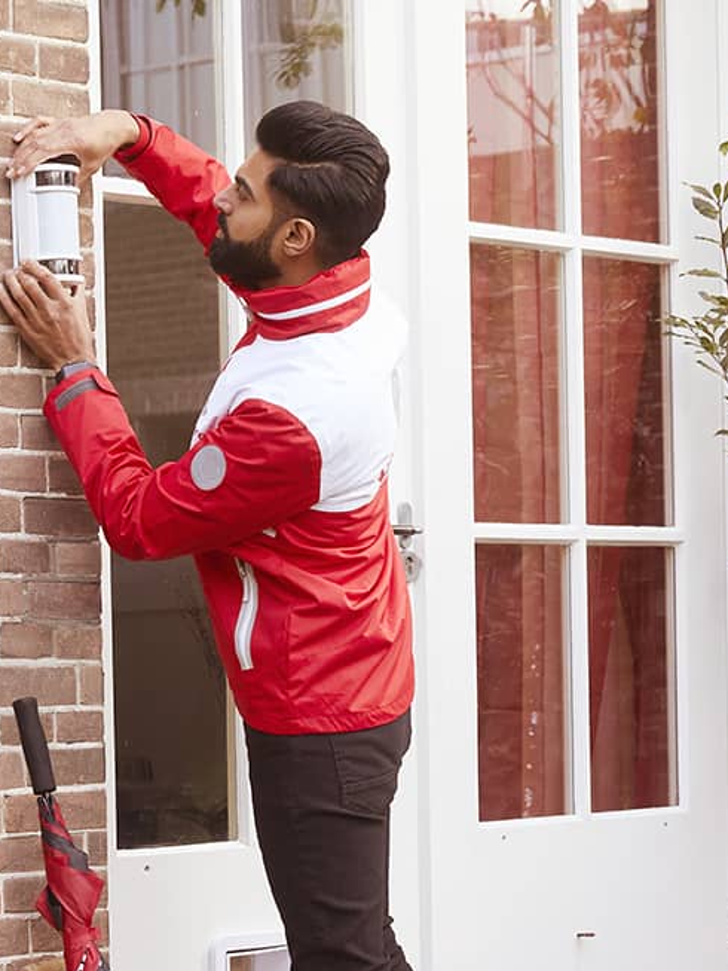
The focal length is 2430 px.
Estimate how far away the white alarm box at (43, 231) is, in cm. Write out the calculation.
Edges: (60, 161), (67, 286)
True size ≈ 21.1 cm
Size in pixels = √((67 - 60)² + (286 - 161)²) = 125 px
Distance from the camera = focal length × true size / size in pixels = 2430 × 21.1 / 125 = 410.2 cm
